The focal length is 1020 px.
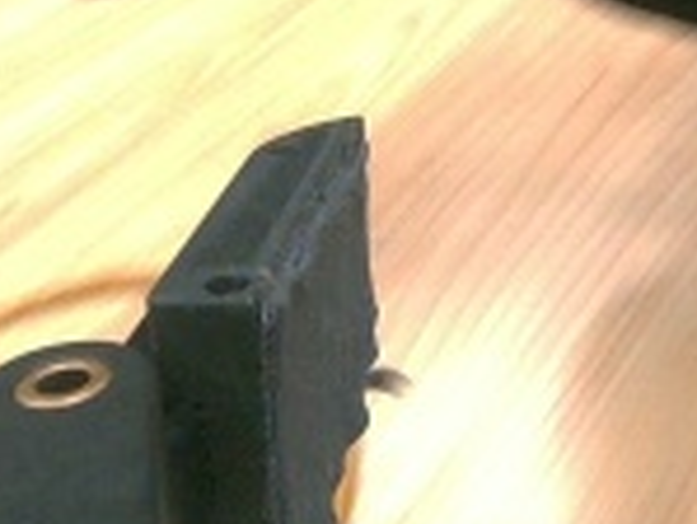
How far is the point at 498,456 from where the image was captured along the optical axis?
26.9 centimetres

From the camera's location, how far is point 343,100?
39.8cm

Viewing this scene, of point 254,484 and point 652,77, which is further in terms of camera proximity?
point 652,77

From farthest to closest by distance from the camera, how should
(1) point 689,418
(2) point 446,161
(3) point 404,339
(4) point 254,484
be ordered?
(2) point 446,161 > (3) point 404,339 > (1) point 689,418 > (4) point 254,484

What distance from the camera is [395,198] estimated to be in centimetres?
35.1

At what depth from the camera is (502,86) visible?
1.265 feet

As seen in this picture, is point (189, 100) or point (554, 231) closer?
point (554, 231)

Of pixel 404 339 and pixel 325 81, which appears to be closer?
pixel 404 339

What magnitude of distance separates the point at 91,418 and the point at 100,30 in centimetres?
43.0

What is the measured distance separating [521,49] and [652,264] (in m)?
0.13

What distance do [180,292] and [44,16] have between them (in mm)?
451

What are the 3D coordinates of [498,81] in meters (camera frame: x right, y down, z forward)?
(0.059, -0.070, 0.388)

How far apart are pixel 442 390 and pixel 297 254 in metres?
0.21

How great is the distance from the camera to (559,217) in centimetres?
32.7

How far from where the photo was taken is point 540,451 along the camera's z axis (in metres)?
0.27

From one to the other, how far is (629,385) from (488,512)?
0.173 feet

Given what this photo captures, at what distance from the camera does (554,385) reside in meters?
0.28

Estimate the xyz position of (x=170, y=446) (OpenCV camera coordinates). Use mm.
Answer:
(-12, 13, 75)

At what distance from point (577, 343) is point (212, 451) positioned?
0.732 ft

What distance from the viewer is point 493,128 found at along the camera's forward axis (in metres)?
0.37

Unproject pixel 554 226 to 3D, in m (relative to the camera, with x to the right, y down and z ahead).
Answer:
(0.068, -0.011, 0.325)

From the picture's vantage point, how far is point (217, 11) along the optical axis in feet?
1.53

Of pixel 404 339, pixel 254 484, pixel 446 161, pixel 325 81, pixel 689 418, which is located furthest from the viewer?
pixel 325 81
